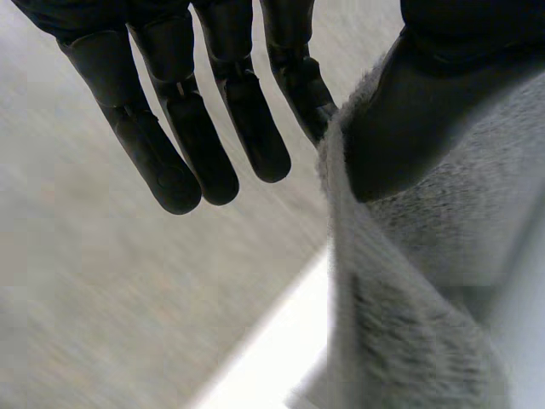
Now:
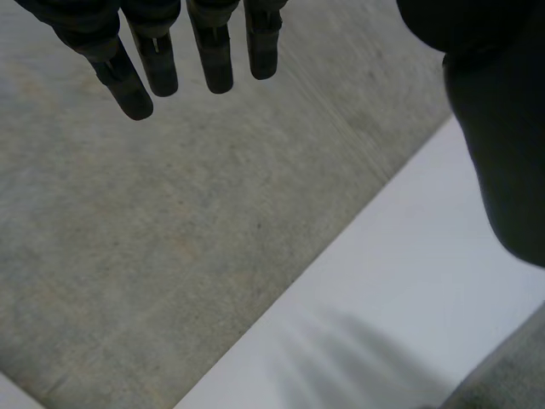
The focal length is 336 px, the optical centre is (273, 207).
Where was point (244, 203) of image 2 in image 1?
[211, 274]
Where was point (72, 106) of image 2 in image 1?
[76, 205]
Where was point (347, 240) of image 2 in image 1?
[293, 300]
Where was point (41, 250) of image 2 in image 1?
[45, 322]
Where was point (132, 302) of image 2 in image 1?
[120, 362]
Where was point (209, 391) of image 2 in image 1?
out of view
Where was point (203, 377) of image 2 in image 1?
out of view
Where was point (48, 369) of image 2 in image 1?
out of view
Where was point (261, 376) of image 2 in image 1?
out of view
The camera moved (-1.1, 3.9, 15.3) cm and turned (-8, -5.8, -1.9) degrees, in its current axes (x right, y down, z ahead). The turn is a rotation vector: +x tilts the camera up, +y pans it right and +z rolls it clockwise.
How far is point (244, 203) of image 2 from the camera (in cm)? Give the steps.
Same point in image 1: (211, 274)
Lens distortion: small
Without the rotation = (211, 274) rotated by (8, 5.8, 1.9) degrees = (245, 224)
Parallax in y = 224 - 203 = 21 px
Pixels from centre = 224 - 207 = 17 px
Depth = (focal length * move down - pixels from centre * move ahead) / parallax = (336 * 3.9 - 17 * 15.3) / 21 = (1310.4 - 260.1) / 21 = 1050.3 / 21 = 50.0 cm
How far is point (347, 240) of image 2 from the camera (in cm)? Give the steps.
Same point in image 1: (293, 300)
Lens distortion: small
Without the rotation = (293, 300) rotated by (8, 5.8, 1.9) degrees = (324, 253)
Parallax in x = 324 - 347 = -23 px
Pixels from centre = 324 - 273 = 51 px
Depth = (focal length * move right - pixels from centre * move ahead) / parallax = (336 * (-1.1) - 51 * 15.3) / (-23) = (-369.6 - 780.3) / (-23) = -1149.9 / (-23) = 50.0 cm
